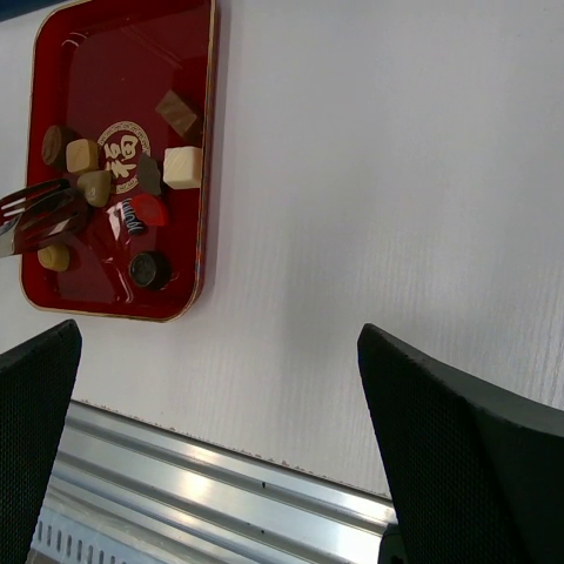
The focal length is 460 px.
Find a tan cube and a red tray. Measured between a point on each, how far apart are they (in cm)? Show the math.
Tan cube: pixel (81, 153), depth ≈ 35.3 cm
Red tray: pixel (108, 55), depth ≈ 35.9 cm
Gap in the image plane ≈ 8.1 cm
Depth gap = 35.9 − 35.3 = 0.6 cm
Straight-line distance = √(gap in the image plane² + depth gap²) = √(8.1² + 0.6²) = 8.1 cm
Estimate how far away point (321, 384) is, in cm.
27.7
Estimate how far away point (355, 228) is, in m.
0.27
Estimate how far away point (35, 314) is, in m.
0.39
